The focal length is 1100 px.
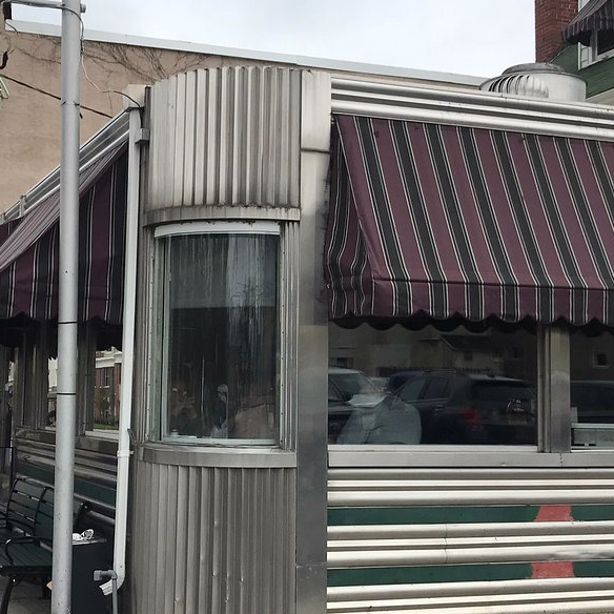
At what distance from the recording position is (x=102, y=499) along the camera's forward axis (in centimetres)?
782

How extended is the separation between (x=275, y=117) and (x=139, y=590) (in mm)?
3117

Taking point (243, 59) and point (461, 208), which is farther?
point (243, 59)

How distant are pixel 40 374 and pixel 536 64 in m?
5.43

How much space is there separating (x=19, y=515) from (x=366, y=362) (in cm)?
411

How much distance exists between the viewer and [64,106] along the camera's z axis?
6886 mm

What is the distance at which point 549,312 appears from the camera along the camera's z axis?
6.94 m

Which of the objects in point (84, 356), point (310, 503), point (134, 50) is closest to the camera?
point (310, 503)

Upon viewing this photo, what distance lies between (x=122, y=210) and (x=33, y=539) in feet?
8.49

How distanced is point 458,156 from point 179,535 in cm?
308

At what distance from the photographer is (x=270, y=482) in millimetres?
6685

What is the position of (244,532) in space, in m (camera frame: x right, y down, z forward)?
(-0.38, 1.37, 6.62)

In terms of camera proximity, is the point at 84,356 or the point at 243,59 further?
the point at 243,59

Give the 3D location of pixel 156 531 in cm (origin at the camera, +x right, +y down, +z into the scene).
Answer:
(-94, 141, 681)

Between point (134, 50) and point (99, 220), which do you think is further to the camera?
point (134, 50)

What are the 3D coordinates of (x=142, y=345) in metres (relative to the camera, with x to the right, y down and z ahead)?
(-1.08, 0.25, 7.13)

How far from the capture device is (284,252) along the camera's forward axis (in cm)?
687

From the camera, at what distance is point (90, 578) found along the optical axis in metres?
6.98

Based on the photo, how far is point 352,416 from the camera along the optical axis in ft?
23.4

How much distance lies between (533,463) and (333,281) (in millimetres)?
1917

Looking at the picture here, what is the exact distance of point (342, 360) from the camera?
279 inches

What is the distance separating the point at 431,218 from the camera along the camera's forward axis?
700 centimetres

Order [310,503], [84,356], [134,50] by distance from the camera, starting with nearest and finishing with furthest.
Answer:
[310,503] → [84,356] → [134,50]
